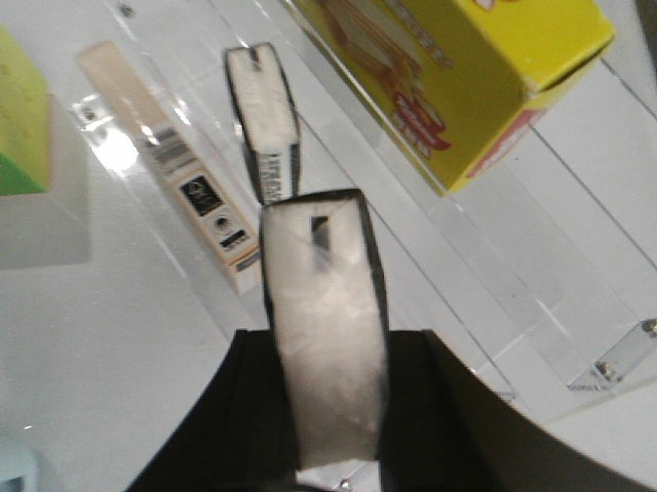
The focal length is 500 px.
[request] is point (x=376, y=260) nearer to camera compared to point (x=45, y=243)
Return a boolean.
[reply] true
[request] Okay, point (x=381, y=347) versus point (x=99, y=205): which one's closer to the camera? Tell me briefly.
[reply] Pretty sure it's point (x=381, y=347).
[request] closest to cam between point (x=299, y=376) and point (x=211, y=70)? Tell me briefly.
[reply] Point (x=299, y=376) is nearer the lens.
[request] Point (x=99, y=205) is how far from point (x=151, y=416)? Tell me briefly.
[reply] About 15 cm.
[request] Distance between point (x=211, y=70) and point (x=381, y=347) please
Tell me briefly.
[reply] I get 36 cm.
[request] Give me the depth of point (x=151, y=416). Tell me briefly.
[reply] The depth is 33 cm.
[request] Point (x=45, y=243) and point (x=299, y=376): distance? Tell me briefly.
[reply] Roughly 33 cm in a straight line.
